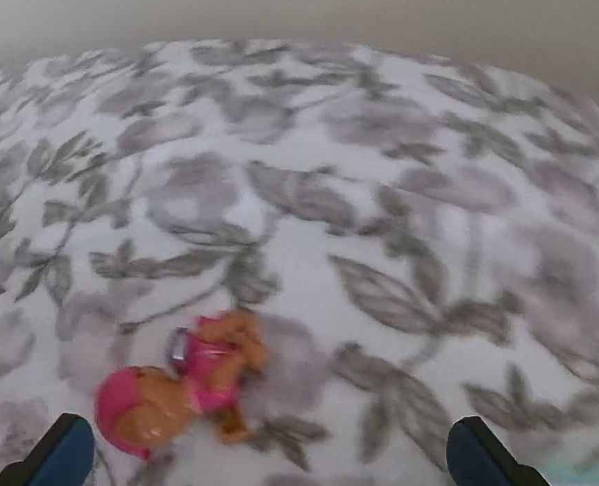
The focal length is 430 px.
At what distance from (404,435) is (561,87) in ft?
1.154

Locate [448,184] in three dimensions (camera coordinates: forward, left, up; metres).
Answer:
(0.240, -0.088, 0.036)

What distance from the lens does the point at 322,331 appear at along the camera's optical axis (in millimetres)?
194

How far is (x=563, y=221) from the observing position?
21.9 cm

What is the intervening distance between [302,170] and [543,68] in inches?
10.45

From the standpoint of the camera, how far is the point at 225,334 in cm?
17.7

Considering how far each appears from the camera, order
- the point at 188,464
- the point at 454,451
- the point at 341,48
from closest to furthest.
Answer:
1. the point at 454,451
2. the point at 188,464
3. the point at 341,48

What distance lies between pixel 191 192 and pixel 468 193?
160mm

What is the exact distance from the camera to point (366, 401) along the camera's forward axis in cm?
17.3

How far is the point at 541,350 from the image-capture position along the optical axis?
0.177 meters

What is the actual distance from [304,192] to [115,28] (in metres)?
0.362

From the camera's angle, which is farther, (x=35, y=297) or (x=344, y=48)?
(x=344, y=48)

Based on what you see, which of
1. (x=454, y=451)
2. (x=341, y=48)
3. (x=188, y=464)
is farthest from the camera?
(x=341, y=48)

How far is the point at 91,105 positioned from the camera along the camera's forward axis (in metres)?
0.342

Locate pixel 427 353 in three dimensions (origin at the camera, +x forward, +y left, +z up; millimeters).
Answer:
(183, -58, -49)

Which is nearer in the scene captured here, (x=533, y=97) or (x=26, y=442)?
(x=26, y=442)

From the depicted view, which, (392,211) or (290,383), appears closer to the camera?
(290,383)

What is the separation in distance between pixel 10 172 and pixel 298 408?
1.021 feet

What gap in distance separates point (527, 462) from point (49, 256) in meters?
0.286

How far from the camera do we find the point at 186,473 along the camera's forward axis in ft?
0.525

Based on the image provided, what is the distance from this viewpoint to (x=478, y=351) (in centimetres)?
18.1

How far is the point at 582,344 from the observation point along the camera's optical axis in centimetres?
17.5

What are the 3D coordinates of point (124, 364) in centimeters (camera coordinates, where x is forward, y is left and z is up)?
(19.2, 8.6, -5.9)
